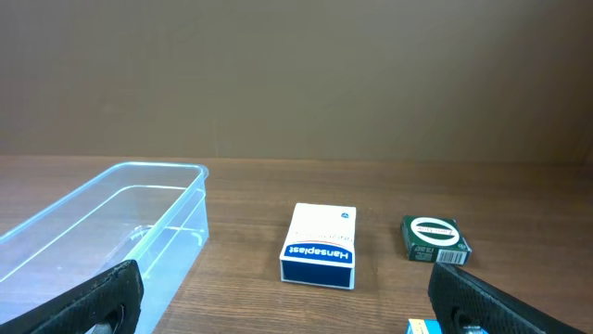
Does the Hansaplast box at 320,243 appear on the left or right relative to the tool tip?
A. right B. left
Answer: A
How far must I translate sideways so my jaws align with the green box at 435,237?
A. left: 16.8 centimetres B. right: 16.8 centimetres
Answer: B
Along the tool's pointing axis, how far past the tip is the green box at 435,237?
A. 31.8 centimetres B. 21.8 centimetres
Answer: B
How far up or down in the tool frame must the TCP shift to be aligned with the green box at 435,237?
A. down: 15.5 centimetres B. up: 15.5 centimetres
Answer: A
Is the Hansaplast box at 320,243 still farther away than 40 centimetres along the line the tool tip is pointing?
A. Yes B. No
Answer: B
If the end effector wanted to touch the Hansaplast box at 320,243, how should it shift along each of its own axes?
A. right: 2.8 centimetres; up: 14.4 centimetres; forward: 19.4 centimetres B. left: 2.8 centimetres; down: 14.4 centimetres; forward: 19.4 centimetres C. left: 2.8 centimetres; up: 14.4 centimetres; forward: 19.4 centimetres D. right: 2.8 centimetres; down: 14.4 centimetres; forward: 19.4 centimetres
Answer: D
